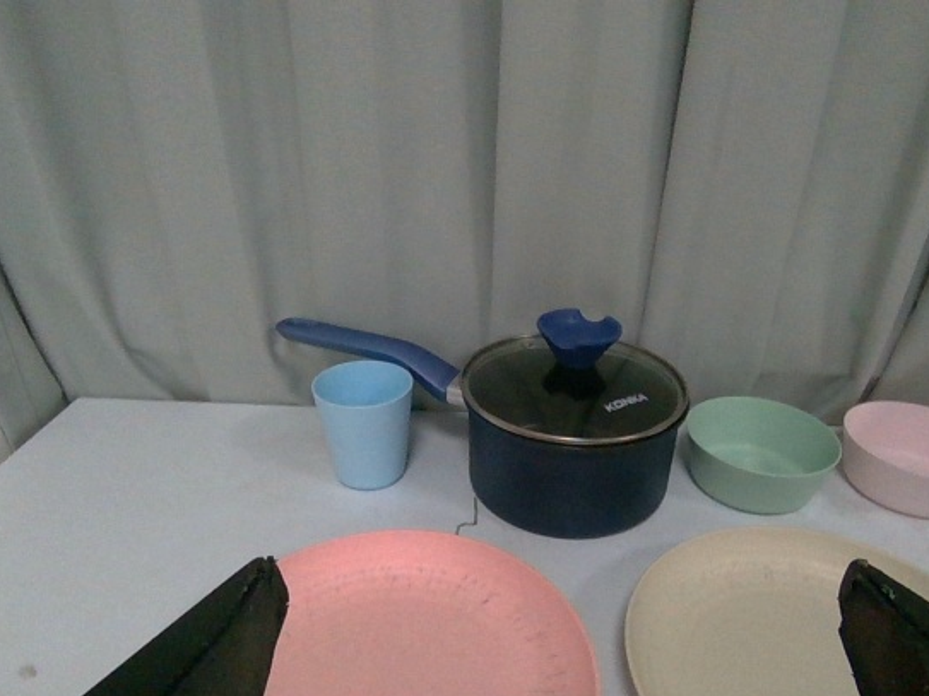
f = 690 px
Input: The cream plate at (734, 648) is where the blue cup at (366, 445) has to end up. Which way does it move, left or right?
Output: right
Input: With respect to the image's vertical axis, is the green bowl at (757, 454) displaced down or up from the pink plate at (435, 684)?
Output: up
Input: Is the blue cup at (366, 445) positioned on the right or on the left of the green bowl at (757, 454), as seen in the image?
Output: left
